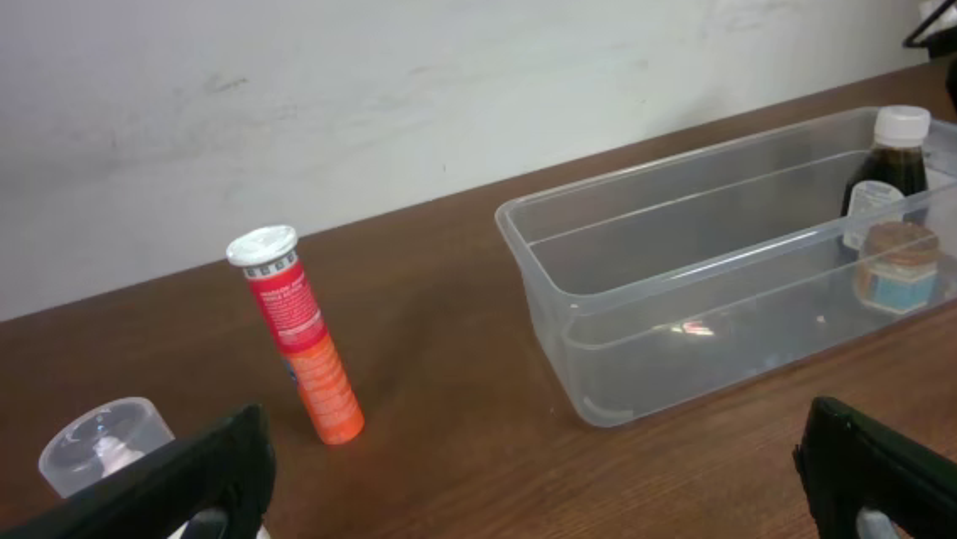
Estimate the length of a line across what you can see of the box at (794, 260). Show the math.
True size ≈ 15.8 cm
Edge pixels: (751, 135), (825, 348)
Size in the image = √((825 - 751)² + (348 - 135)²) = 225 px
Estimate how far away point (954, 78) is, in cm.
44.1
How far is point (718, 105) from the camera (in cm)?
76.0
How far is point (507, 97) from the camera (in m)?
0.643
